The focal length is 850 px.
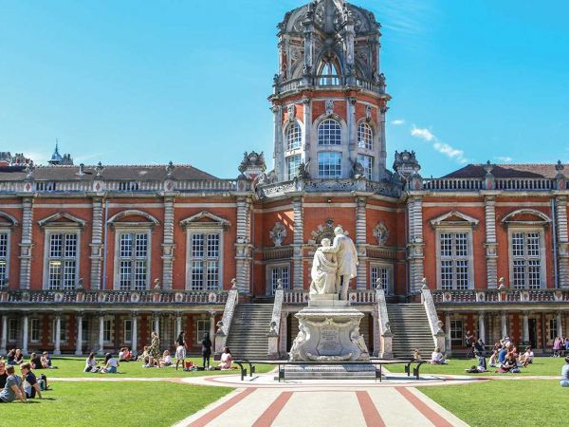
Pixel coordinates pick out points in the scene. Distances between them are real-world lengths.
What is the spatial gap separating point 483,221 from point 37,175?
2924 cm

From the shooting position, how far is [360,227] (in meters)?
50.9

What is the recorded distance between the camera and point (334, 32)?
56.7 m

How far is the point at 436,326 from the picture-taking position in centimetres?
4300

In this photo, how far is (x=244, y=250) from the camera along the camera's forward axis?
170 ft

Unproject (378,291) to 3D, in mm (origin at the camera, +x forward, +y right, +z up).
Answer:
(45797, 5107, -4236)

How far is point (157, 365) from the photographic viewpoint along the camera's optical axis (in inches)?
1504

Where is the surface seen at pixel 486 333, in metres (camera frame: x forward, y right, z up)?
(49.43, 11.89, -7.05)

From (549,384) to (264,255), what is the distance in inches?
1113

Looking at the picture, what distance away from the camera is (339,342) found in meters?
29.7

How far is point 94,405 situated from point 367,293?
2721cm

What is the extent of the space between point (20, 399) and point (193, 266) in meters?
30.6

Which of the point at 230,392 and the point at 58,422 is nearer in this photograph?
the point at 58,422

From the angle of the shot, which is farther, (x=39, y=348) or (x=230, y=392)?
(x=39, y=348)

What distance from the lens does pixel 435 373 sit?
107 ft

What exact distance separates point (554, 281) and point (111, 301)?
86.9 feet

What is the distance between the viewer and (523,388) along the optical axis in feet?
83.2

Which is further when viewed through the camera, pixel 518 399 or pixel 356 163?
pixel 356 163

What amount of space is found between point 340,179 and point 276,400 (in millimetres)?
31127

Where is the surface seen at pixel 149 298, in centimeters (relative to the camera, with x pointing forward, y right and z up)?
(4974, -785, -494)

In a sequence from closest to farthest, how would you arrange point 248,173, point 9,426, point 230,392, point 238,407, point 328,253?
point 9,426 < point 238,407 < point 230,392 < point 328,253 < point 248,173

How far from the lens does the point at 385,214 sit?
53002 millimetres

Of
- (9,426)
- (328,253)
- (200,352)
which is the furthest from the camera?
(200,352)
